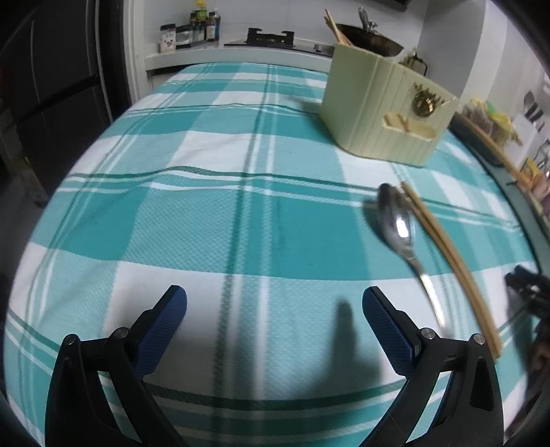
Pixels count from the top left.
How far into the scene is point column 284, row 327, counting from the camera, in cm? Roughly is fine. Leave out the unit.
11
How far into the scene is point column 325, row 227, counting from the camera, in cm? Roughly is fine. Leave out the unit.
16
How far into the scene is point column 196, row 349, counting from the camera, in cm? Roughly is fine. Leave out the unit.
10
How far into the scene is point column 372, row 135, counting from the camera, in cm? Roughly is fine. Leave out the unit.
20
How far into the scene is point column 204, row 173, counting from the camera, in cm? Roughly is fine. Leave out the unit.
18
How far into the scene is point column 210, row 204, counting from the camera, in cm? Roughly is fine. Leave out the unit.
16
